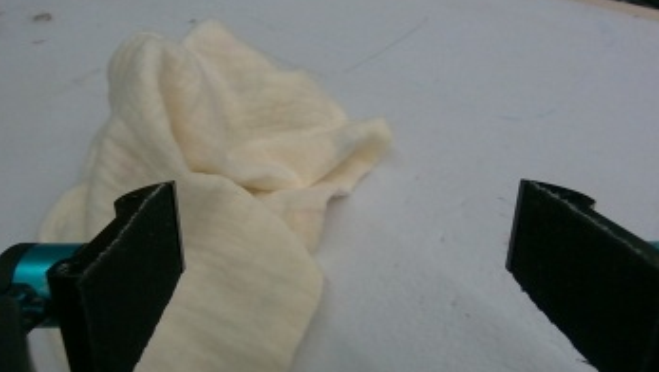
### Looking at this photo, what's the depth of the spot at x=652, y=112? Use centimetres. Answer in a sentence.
Measured from the camera, the spot at x=652, y=112 is 27.1 cm away.

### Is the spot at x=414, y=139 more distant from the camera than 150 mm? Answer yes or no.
yes

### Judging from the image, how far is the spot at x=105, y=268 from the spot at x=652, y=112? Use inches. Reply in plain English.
Straight-line distance, the spot at x=105, y=268 to the spot at x=652, y=112: 12.6 in.

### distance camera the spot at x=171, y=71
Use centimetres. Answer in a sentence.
The spot at x=171, y=71 lies at roughly 16.0 cm from the camera.

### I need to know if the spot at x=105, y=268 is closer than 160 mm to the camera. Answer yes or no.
yes

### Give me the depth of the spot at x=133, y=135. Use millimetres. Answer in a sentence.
The spot at x=133, y=135 is at a depth of 150 mm.

